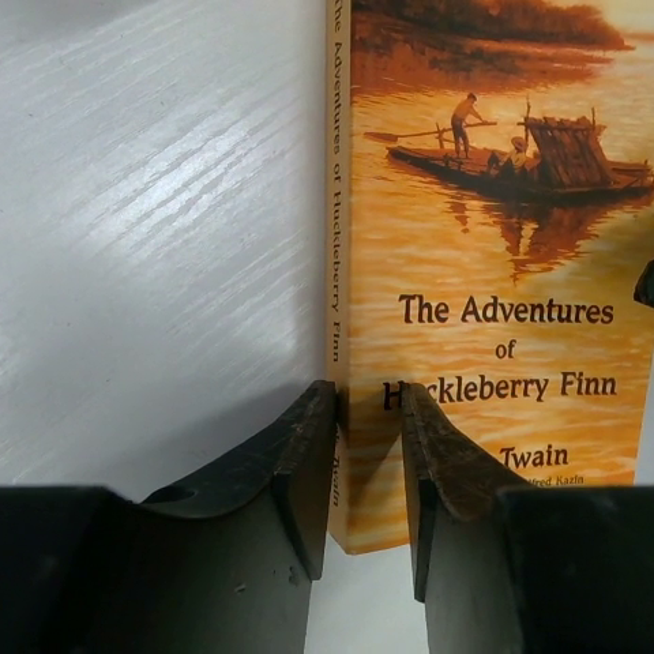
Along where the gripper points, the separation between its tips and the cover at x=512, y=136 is 5.2 centimetres.
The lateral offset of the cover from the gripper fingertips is 4.0 centimetres to the right.
